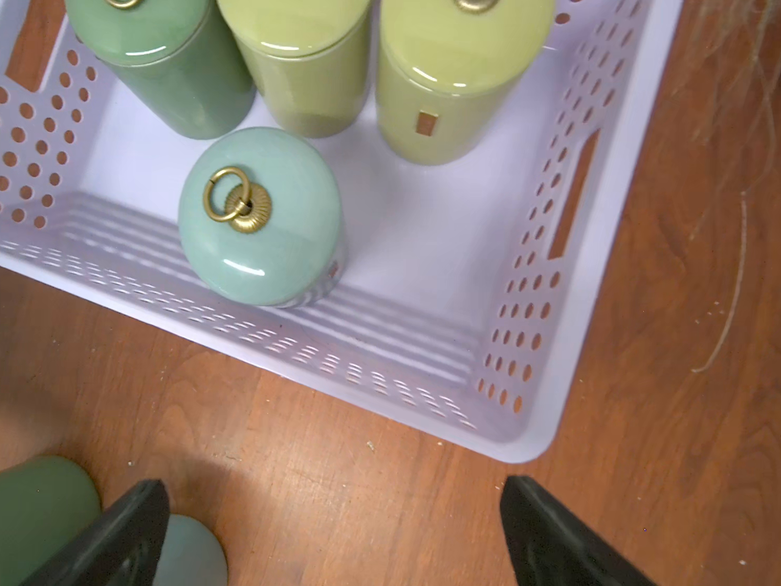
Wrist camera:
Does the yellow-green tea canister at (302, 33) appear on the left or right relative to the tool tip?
left
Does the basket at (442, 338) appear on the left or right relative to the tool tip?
right
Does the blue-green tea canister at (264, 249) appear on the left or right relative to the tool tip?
left
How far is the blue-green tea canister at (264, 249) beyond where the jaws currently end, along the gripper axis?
about 9 cm
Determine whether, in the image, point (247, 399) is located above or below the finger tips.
above
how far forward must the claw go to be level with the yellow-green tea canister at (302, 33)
about 14 cm
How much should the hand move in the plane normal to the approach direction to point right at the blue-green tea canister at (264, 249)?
left: 3 cm, up: 4 cm
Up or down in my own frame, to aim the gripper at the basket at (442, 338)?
down
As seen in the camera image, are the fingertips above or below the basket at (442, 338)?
below
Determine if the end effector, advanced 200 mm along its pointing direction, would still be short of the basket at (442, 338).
no
